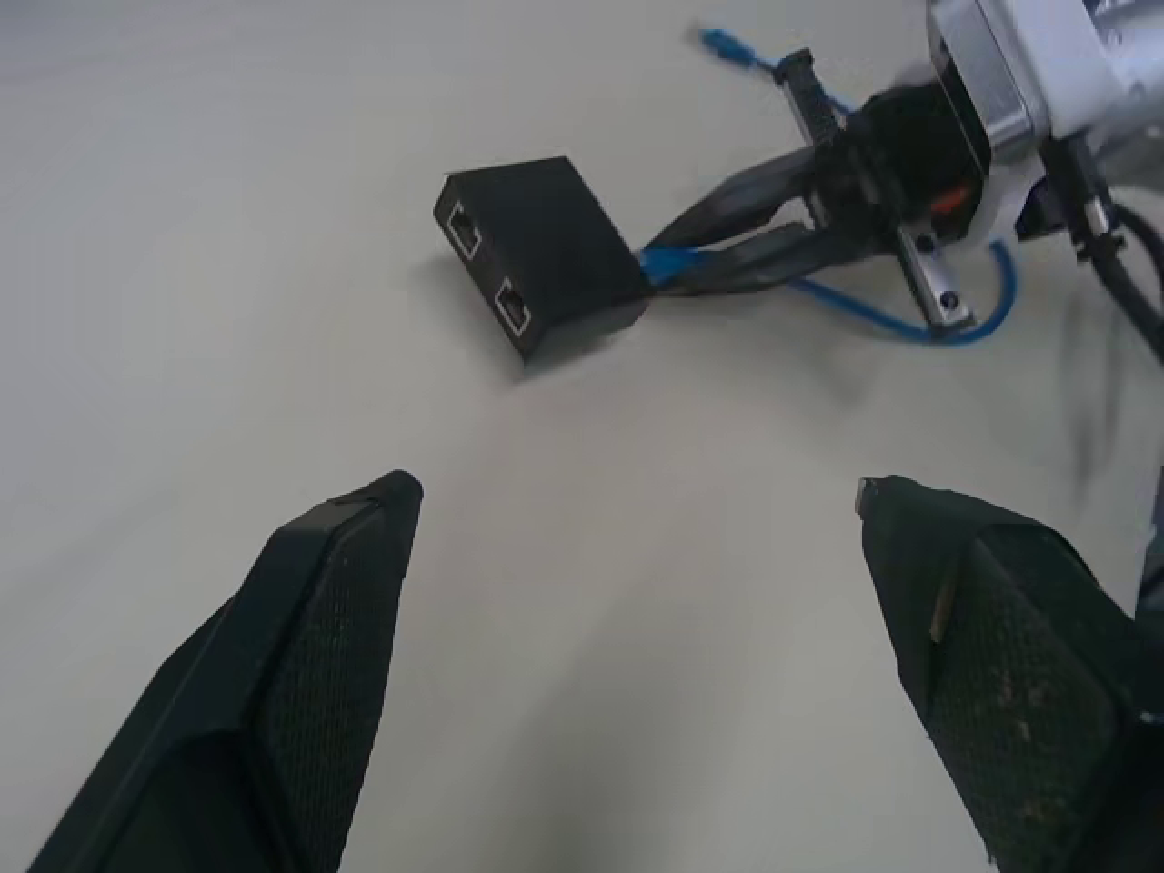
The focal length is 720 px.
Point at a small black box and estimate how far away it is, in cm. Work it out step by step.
Pixel: (555, 273)
Opposite edges: (493, 168), (595, 338)
Size in pixels = √((595 − 493)² + (338 − 168)²) = 198 px
Physical size ≈ 6.0 cm
Depth = focal length × physical size / size in pixels = 720 × 6.0 / 198 = 21.8 cm
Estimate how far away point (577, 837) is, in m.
0.157
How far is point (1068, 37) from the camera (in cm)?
17.4
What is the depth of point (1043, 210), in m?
0.220
